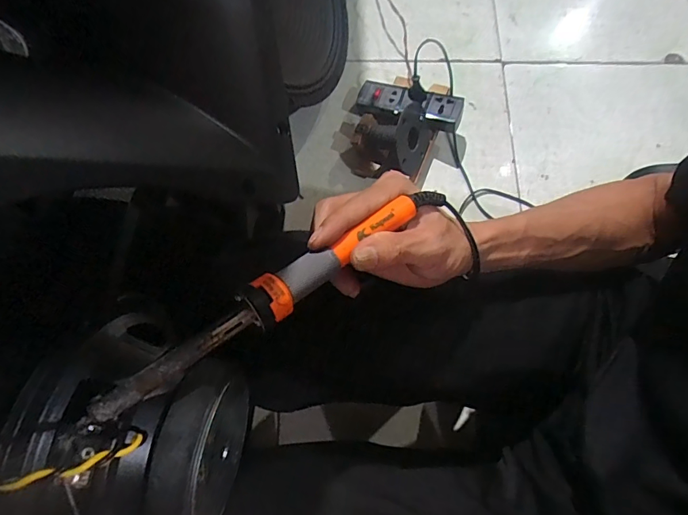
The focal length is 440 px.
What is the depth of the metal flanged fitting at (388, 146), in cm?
72.5
